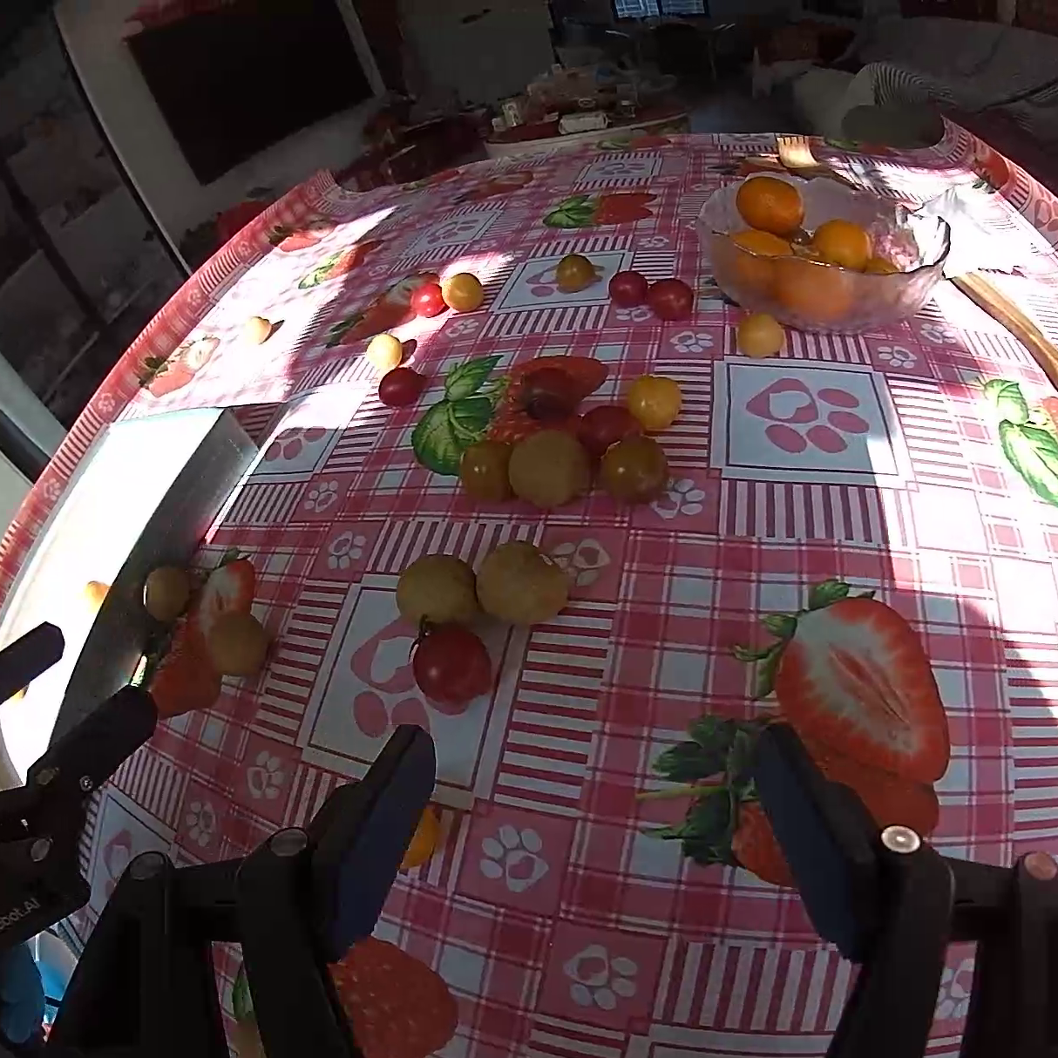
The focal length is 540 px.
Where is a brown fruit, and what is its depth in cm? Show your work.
Pixel: (550, 465)
Edges: (511, 487), (585, 450)
Size in the image = √((585 - 511)² + (487 - 450)²) = 83 px
Actual size ≈ 2.8 cm
Distance = focal length × actual size / size in the image = 540 × 2.8 / 83 = 18.2 cm
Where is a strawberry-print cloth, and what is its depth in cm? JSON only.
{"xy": [627, 985], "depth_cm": 10.9}
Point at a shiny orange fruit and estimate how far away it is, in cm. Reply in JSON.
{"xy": [768, 202], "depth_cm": 20.5}
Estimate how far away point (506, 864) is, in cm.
13.1
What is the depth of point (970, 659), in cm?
13.1
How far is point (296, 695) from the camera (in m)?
0.169
